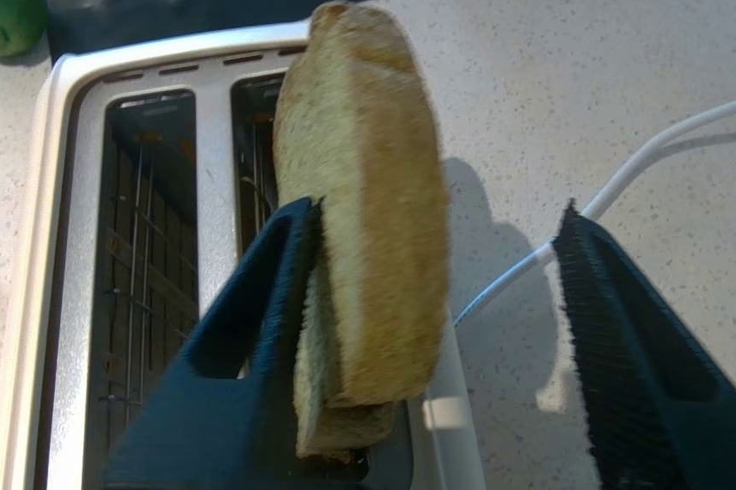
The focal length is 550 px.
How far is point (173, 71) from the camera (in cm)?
19.3
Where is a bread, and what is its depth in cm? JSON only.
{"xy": [354, 144], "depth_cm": 10.1}
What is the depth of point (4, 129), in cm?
38.5
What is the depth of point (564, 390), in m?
0.308
